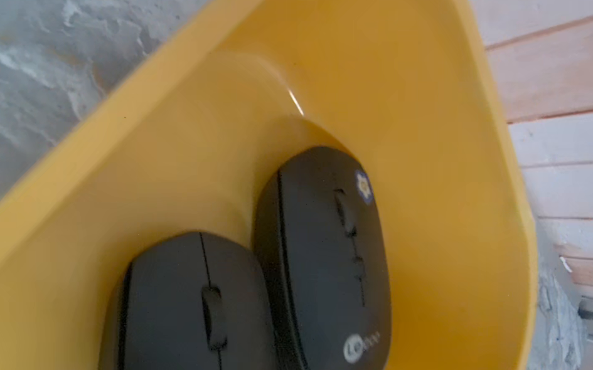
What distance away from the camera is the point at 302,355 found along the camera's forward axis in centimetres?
14.0

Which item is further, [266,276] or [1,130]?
[266,276]

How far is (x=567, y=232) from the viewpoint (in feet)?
1.37

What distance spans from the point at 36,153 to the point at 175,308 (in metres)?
0.06

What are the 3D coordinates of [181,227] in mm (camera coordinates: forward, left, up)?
(136, 39, -14)

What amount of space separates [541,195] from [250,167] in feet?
1.02

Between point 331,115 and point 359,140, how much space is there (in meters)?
0.01

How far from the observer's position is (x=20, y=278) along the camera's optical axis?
9.9cm

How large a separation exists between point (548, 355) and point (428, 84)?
0.34 metres

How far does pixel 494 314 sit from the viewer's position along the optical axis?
17.1cm

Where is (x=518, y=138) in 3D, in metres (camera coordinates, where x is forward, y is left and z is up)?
(0.342, -0.151, 0.028)

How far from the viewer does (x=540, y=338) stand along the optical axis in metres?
0.38

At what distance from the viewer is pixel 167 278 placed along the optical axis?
0.11m

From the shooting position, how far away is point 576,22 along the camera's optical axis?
256 mm

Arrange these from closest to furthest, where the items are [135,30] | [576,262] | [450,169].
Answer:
[135,30], [450,169], [576,262]

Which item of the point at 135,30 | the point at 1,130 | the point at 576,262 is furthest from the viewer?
the point at 576,262

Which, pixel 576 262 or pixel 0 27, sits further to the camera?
pixel 576 262

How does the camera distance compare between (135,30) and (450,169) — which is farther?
(450,169)

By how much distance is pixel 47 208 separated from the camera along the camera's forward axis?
5.5cm

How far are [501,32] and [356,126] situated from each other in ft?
0.50

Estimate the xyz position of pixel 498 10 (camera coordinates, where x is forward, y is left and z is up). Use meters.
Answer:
(0.263, -0.103, 0.085)

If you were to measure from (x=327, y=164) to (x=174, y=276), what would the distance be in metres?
0.07

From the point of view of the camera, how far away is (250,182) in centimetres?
15.6
